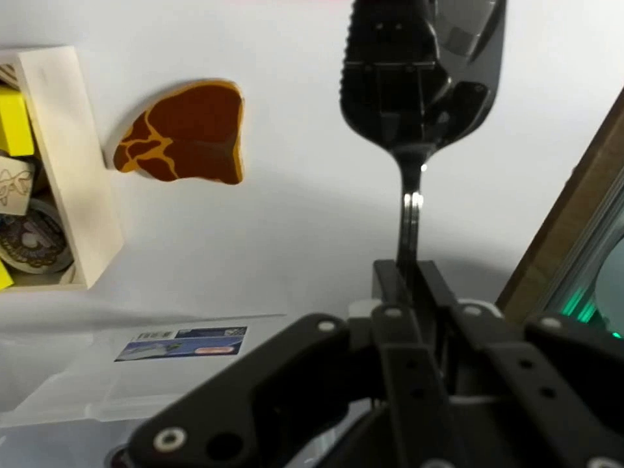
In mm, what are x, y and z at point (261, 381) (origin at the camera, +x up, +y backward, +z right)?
(-31, -100, -10)

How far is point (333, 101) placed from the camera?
0.30 meters

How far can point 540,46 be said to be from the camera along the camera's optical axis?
0.945 ft

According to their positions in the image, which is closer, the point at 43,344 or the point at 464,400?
the point at 464,400

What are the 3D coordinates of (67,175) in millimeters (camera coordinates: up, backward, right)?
(33, -271, -137)

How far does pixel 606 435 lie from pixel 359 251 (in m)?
0.27

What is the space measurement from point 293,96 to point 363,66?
0.506 ft

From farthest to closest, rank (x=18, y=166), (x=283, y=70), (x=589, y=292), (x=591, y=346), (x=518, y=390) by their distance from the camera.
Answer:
1. (x=589, y=292)
2. (x=283, y=70)
3. (x=18, y=166)
4. (x=591, y=346)
5. (x=518, y=390)

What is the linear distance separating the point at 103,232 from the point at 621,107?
46.2cm

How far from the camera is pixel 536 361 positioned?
9.8cm

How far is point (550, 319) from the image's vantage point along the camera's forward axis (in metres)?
0.12

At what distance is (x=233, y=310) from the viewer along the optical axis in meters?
0.37

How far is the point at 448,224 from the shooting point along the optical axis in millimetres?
337

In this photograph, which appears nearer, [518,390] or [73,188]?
[518,390]

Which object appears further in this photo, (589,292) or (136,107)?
(589,292)

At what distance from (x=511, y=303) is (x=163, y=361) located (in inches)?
15.04

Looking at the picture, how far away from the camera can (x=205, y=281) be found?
35.5 centimetres

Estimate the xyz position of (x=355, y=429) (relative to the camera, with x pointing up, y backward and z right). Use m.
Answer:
(-0.037, -0.090, 0.008)

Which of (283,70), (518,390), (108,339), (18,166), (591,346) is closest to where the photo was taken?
(518,390)

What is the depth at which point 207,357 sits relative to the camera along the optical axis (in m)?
0.32

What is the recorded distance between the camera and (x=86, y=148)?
0.961ft

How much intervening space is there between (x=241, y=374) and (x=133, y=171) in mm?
251

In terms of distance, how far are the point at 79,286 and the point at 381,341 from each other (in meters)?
0.23
